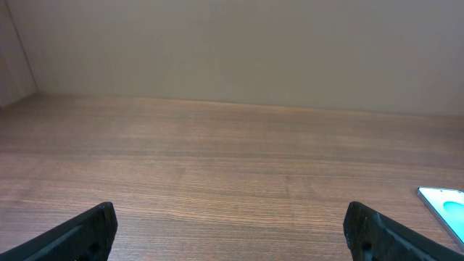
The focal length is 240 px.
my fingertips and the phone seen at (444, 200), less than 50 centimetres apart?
Yes

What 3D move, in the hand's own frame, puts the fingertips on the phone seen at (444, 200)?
31.0 centimetres right, 16.9 centimetres down, 19.1 centimetres forward

